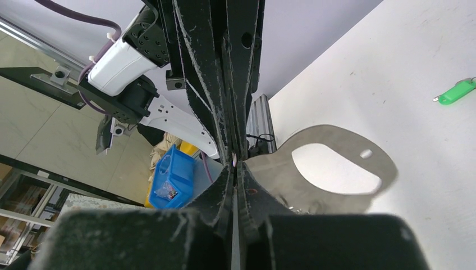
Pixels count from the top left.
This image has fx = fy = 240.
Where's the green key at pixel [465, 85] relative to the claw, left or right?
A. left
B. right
B
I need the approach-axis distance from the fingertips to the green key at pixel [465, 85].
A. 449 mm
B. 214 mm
B
